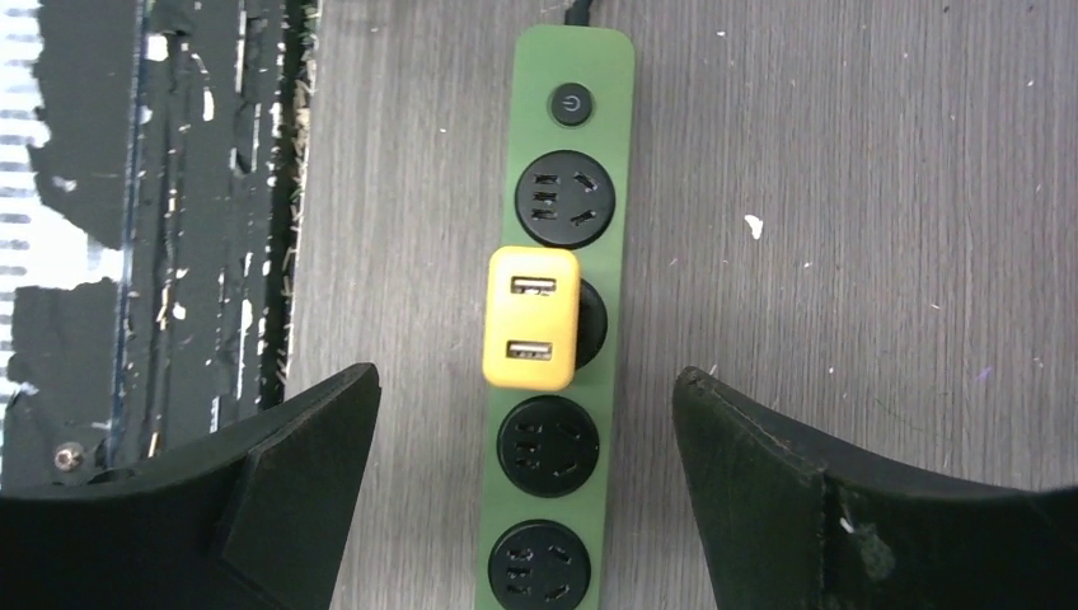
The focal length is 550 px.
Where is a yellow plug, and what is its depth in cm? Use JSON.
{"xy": [533, 285], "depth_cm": 15.4}
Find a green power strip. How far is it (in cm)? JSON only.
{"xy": [573, 117], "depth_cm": 20.0}
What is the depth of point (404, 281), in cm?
22.9
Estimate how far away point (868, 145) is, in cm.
22.9
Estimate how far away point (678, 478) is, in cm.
22.5
